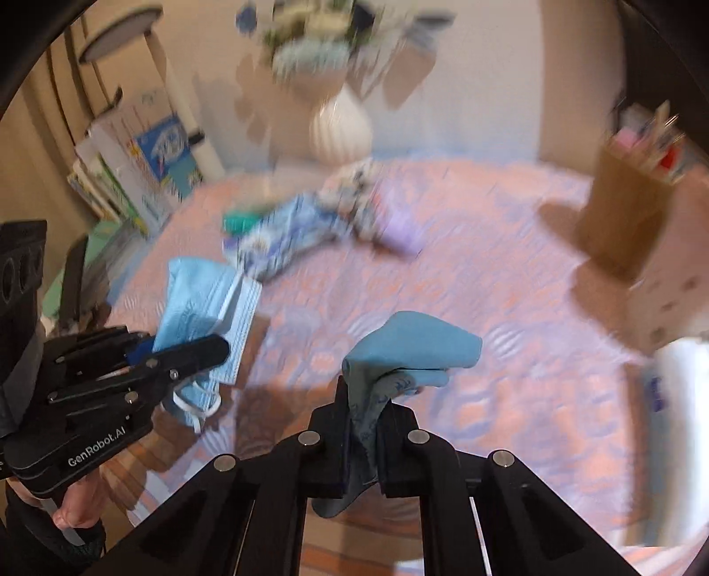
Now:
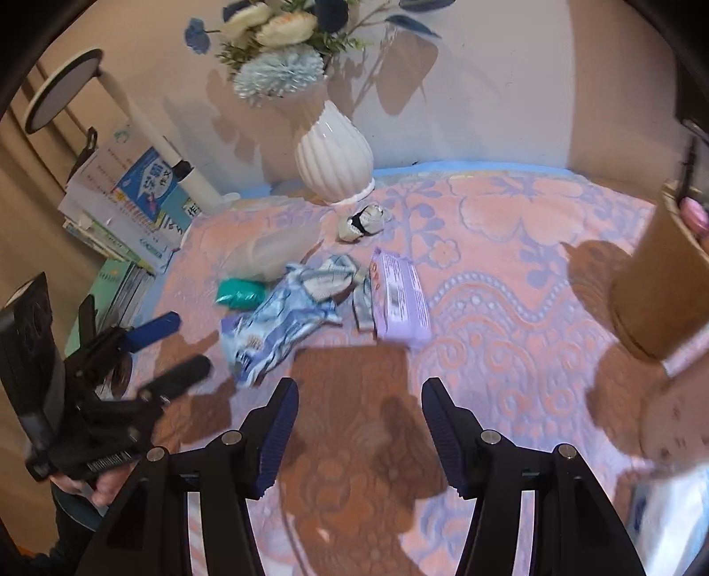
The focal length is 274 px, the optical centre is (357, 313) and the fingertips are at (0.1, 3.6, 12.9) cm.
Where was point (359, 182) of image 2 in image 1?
[360, 153]
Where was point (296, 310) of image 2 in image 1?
[304, 221]
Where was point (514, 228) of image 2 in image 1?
[491, 187]
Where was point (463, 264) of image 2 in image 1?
[449, 206]
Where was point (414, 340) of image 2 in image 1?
[410, 241]
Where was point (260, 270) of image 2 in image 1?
[273, 198]
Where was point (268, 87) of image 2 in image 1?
[305, 64]
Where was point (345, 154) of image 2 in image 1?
[353, 127]
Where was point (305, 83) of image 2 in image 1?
[334, 66]
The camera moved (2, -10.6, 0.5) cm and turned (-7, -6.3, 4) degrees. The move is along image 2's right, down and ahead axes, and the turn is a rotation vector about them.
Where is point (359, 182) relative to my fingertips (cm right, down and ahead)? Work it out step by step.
Same point in image 1: (360, 153)
Lens distortion: too large to triangulate
Estimated depth ≈ 29.6 cm
Right of the camera ≈ 0.1 cm
Down from the camera ≈ -15.4 cm
Offset = (right, down, depth) - fingertips = (0.1, -15.4, 29.6) - (0.1, 3.6, 12.9) = (0.0, -19.0, 16.7) cm
Between the fingers? no
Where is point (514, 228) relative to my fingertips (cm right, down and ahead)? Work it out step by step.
Same point in image 1: (491, 187)
Lens distortion: too large to triangulate
Estimated depth ≈ 22.3 cm
Right of the camera ≈ 15.0 cm
Down from the camera ≈ -8.1 cm
Offset = (right, down, depth) - fingertips = (15.0, -8.1, 22.3) - (0.1, 3.6, 12.9) = (14.9, -11.7, 9.4) cm
Between the fingers? no
